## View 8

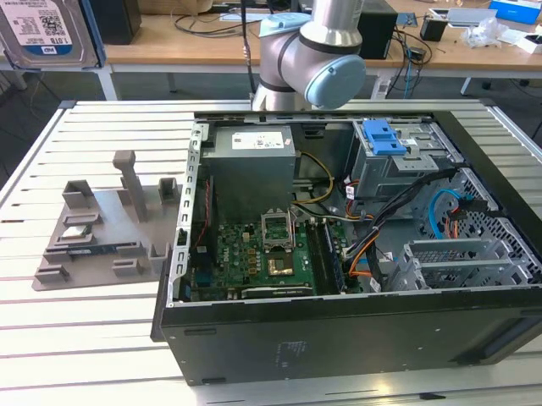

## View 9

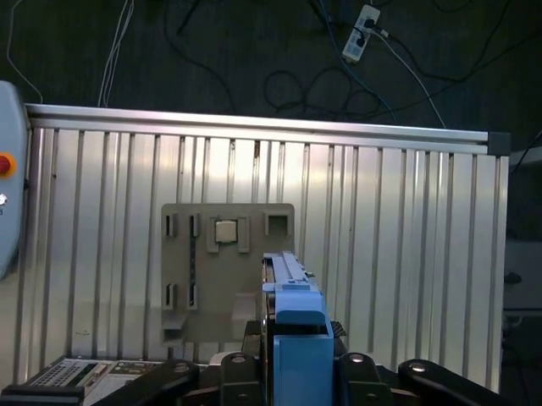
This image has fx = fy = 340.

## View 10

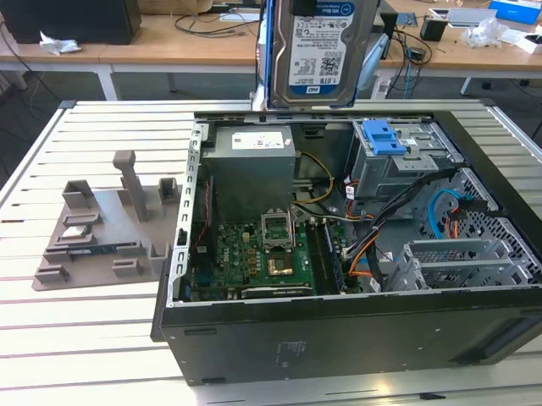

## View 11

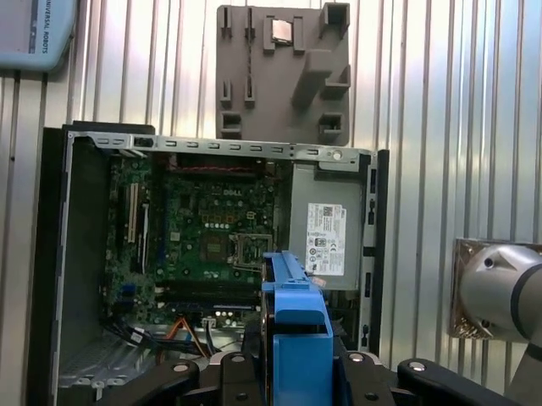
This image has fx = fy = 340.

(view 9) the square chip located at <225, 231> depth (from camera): 51.7 centimetres
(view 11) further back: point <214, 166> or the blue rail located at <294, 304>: Point <214, 166>
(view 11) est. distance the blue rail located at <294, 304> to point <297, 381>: 2.5 centimetres
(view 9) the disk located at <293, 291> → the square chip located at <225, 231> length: 39.1 centimetres
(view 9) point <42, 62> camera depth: 136.2 centimetres
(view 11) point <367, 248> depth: 36.1 centimetres
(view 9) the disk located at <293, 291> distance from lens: 13.4 centimetres
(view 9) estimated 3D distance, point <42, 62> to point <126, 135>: 119.2 centimetres
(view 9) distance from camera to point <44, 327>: 52.4 centimetres
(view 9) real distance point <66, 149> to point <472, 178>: 66.0 centimetres
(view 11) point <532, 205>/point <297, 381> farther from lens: Point <532, 205>
